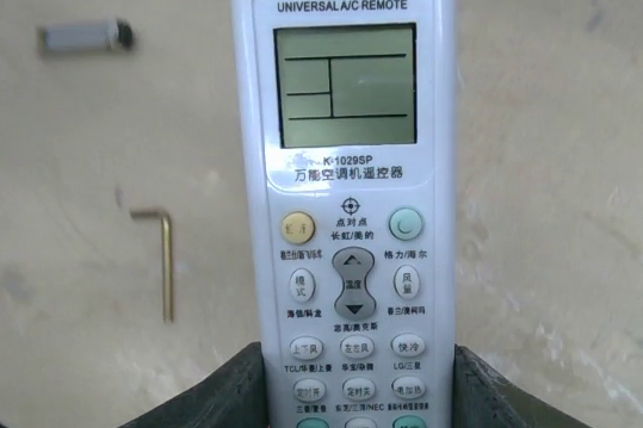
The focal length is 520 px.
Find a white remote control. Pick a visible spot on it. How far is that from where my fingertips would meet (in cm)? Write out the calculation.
Where the fingertips would meet: pixel (363, 360), depth: about 14.8 cm
White remote control: pixel (344, 39), depth: about 11.1 cm
Ahead = object depth - fingertip depth = 11.1 - 14.8 = -3.7 cm
Right of the fingertips: about -0.4 cm
Down from the fingertips: about -7.5 cm
Distance = sqrt(ahead^2 + right^2 + down^2) = sqrt((-3.7)^2 + (-0.4)^2 + (-7.5)^2) = 8.4 cm
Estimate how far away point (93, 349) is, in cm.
27.9
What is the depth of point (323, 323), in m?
0.12
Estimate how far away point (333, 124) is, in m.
0.12
